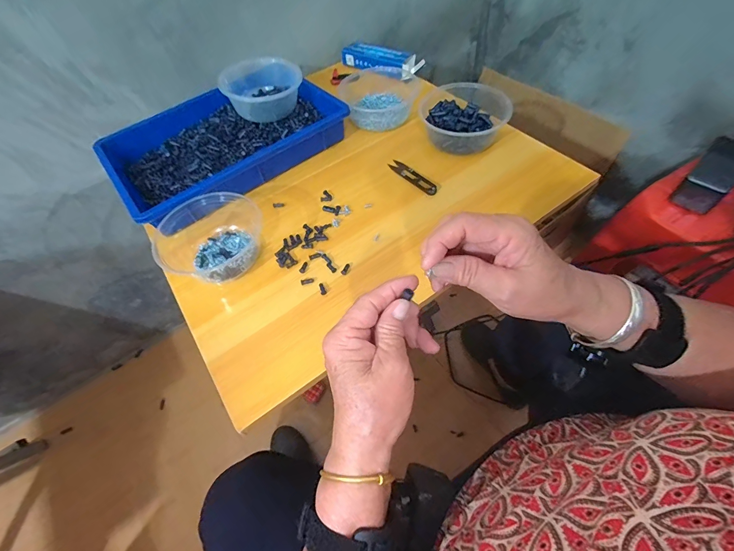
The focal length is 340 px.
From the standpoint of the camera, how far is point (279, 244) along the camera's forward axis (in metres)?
0.490

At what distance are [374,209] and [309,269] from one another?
0.461 ft

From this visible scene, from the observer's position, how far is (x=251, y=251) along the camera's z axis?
0.477m

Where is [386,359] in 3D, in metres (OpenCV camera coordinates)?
(0.013, 0.054, 0.223)

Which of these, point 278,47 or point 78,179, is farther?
point 278,47

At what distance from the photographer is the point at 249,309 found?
434mm

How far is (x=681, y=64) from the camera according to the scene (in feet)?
2.440

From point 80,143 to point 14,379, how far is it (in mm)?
659

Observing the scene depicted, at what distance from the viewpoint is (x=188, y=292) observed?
1.475ft

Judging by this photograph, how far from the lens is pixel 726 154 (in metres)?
0.550

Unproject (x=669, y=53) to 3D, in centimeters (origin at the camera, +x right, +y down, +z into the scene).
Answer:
(63.4, -46.4, 72.2)

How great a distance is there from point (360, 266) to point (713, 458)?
35.6cm

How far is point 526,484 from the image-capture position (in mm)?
250

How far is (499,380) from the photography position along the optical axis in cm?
79.7

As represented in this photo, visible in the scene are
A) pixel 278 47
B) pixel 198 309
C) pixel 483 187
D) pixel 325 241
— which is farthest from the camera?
pixel 278 47

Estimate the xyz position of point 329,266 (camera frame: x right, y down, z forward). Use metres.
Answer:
(-0.050, -0.012, 0.462)

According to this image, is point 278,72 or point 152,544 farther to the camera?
point 152,544

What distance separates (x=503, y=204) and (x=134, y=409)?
1.028 meters

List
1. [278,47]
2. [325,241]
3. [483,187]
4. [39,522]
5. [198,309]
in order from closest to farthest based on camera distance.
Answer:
[198,309] < [325,241] < [483,187] < [278,47] < [39,522]

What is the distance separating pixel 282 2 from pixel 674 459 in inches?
33.82

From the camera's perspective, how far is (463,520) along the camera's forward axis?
254 mm

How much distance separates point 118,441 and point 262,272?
2.508ft

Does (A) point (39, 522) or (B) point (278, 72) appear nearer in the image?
(B) point (278, 72)
